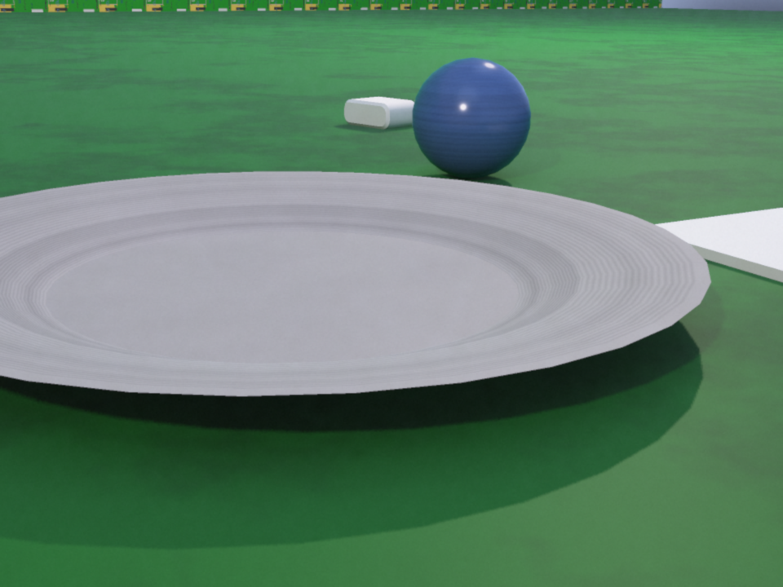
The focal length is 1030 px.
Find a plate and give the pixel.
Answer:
(323,282)

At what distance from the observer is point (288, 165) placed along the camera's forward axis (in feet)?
1.554

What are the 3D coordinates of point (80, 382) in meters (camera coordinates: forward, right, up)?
(0.172, -0.052, -0.015)

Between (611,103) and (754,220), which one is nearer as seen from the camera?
(754,220)

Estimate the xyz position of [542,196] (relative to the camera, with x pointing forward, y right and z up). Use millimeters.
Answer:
(335, 49, 32)

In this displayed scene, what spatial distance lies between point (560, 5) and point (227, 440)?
4602mm

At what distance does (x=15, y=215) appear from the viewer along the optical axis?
0.999 ft

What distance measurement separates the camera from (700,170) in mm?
478

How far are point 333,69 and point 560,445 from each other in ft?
2.878

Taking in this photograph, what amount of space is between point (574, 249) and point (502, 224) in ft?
0.119

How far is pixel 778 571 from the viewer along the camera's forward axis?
0.148 metres

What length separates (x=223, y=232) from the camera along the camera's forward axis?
326 millimetres

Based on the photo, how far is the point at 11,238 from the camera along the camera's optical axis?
28.7 cm

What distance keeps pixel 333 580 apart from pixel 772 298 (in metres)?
0.180

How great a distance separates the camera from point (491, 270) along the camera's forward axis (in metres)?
0.288

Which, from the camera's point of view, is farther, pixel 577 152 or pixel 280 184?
pixel 577 152

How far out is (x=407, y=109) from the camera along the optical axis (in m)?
0.604

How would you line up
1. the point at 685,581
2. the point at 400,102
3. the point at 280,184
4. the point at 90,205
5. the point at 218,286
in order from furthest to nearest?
the point at 400,102, the point at 280,184, the point at 90,205, the point at 218,286, the point at 685,581
